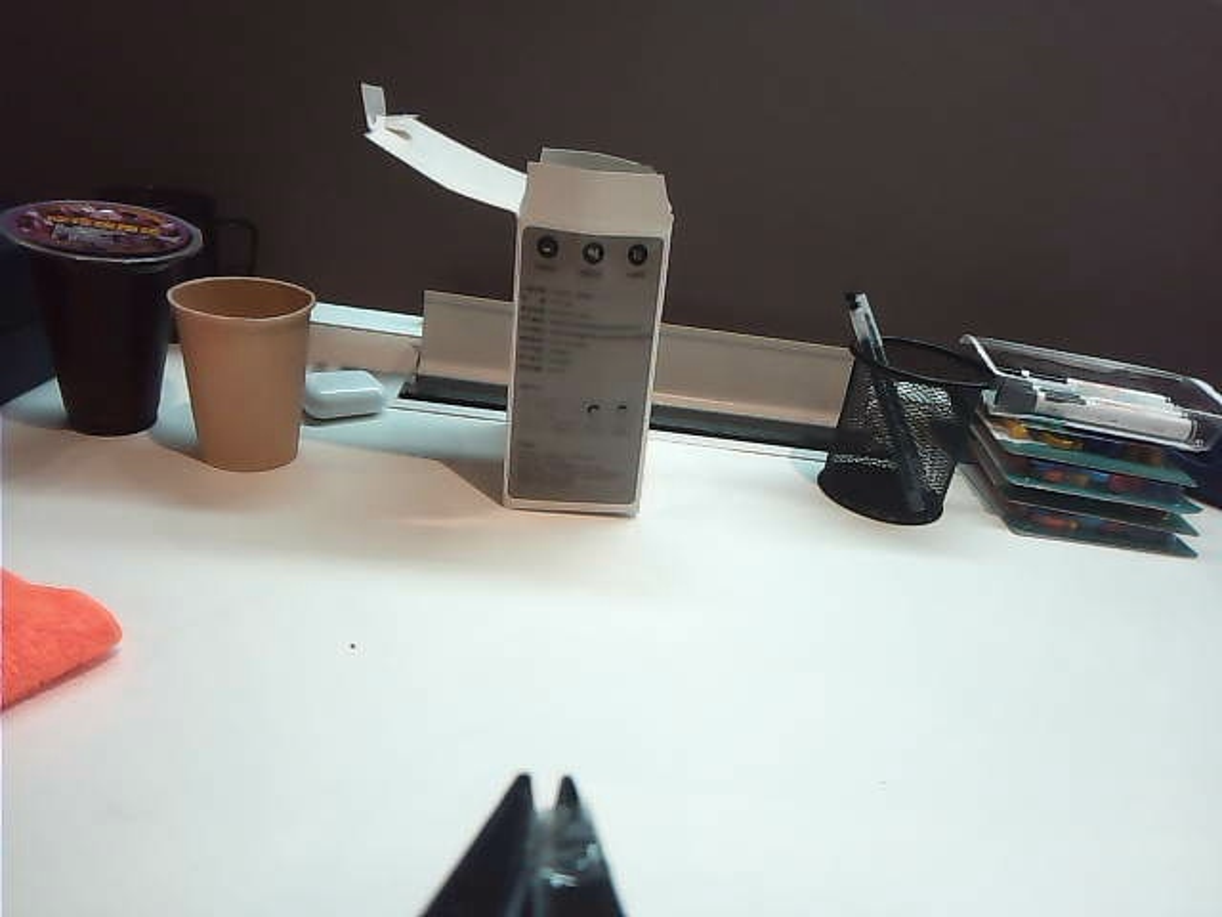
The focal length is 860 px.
1. The paper cup: how long? (Unit: cm) No need to be exact.
About 11 cm
2. Identify whichever of the cardboard box and the table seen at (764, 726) lies farther from the camera.
The cardboard box
3. How far would I have to move to get from the table to the paper cup seen at (241, 369) in a straight line? (Unit: cm) No need to be exact.
About 32 cm
